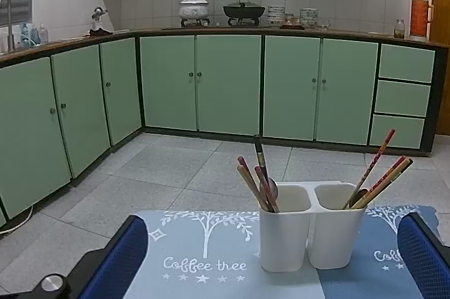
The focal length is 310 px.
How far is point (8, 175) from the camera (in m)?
1.045
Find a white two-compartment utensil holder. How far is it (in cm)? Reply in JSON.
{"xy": [310, 213], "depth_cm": 39.7}
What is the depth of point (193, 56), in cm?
204.8
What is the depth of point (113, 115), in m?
1.890
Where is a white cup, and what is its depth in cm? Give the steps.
Position in the image: (285, 231)
Edge pixels: (260, 227), (309, 227)
Apparent span = 309 - 260 = 49 px
Actual span ≈ 6.7 cm
Depth = focal length · actual span / apparent span = 310 · 6.7 / 49 = 42.4 cm
